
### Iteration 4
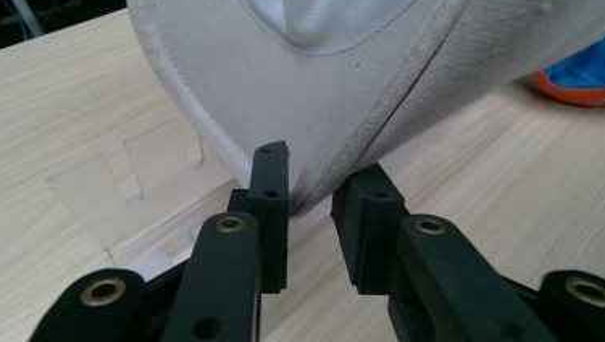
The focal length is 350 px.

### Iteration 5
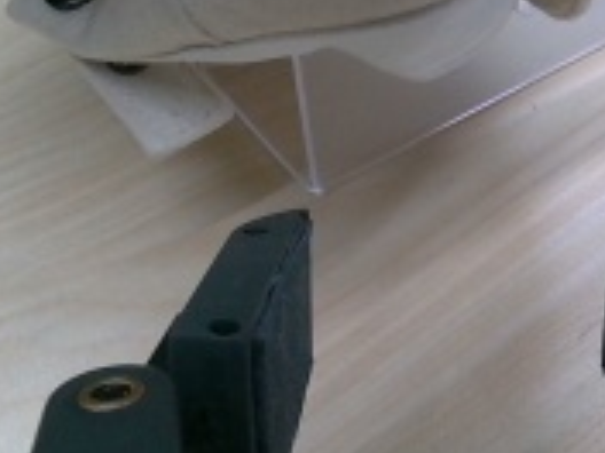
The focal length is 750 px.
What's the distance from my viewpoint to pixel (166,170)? 20.5 cm
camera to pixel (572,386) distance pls 15.0 cm
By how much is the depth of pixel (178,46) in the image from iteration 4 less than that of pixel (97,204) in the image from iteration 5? 2.6 cm
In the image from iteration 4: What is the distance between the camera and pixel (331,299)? 18.5 cm
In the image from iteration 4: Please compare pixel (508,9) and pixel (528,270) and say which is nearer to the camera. Pixel (508,9)
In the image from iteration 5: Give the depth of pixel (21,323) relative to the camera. 17.7 cm
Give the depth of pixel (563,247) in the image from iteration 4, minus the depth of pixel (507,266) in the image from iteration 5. 3.6 cm
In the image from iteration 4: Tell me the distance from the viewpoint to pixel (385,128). 8.4 cm
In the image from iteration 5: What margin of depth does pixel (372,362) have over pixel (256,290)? 7.0 cm
